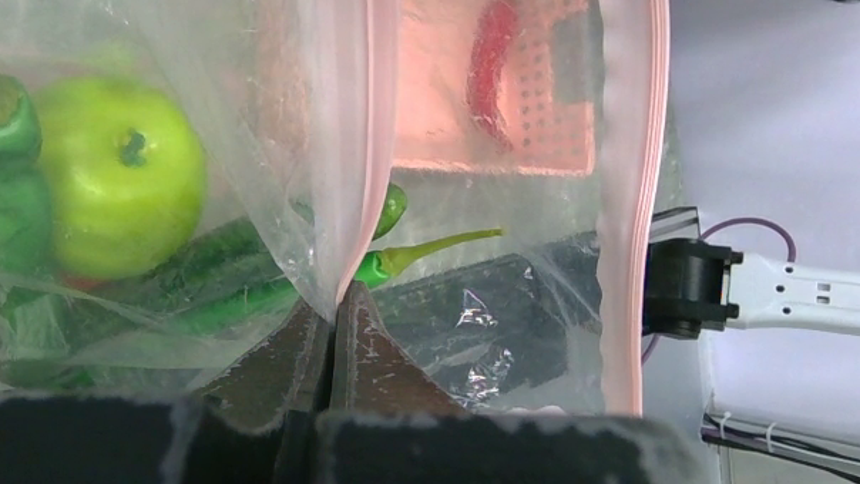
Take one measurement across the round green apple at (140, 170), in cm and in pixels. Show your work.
True size ~ 5.9 cm
Edge pixels: (48, 186), (206, 160)
Size in the image = sqrt((206 - 48)**2 + (186 - 160)**2) = 160 px
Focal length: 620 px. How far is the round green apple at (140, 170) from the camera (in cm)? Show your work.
Depth = focal length * true size / size in the image = 620 * 5.9 / 160 = 22.9 cm
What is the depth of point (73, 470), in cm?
3.2
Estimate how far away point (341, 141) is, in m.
0.129
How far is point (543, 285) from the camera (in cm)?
59.5
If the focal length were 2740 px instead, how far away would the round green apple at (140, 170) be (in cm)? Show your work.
Depth = focal length * true size / size in the image = 2740 * 5.9 / 160 = 101.0 cm
